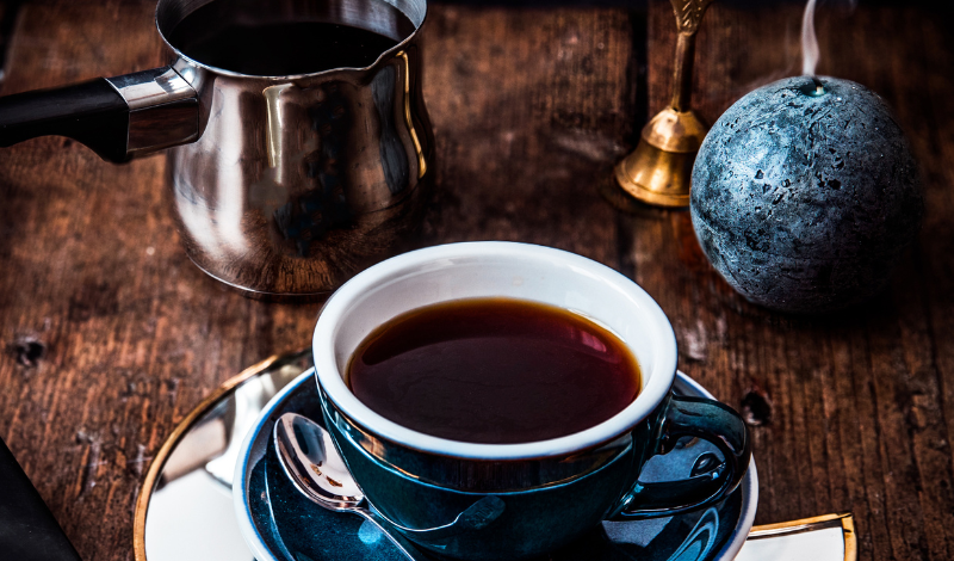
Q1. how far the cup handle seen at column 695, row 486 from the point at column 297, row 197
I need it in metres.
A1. Best guess: 0.169 metres.

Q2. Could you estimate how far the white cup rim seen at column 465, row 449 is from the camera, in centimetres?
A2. 33.3 centimetres from the camera.

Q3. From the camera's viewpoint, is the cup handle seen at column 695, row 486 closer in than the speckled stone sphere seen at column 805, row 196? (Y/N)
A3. Y.

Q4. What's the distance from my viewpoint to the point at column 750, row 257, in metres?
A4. Roughly 0.476 metres.

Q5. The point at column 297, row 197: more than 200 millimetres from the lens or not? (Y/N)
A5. Y.

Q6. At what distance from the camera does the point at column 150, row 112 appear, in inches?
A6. 17.5 inches, roughly.

